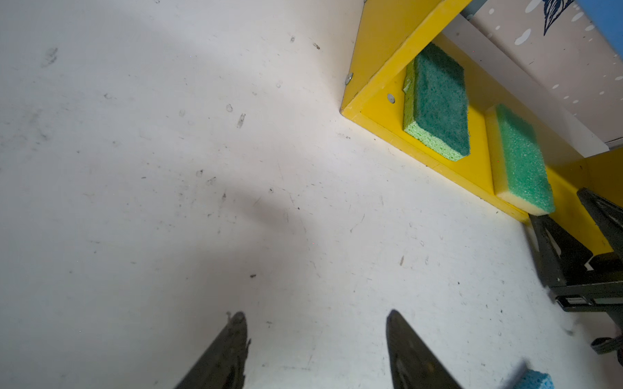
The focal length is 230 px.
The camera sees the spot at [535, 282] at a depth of 10.3 inches.
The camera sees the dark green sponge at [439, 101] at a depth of 8.6 inches.
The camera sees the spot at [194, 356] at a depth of 4.6 inches.
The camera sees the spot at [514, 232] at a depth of 10.7 inches.
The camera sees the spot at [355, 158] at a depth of 7.6 inches.
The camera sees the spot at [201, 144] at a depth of 5.7 inches.
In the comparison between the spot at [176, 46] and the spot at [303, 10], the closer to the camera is the spot at [176, 46].
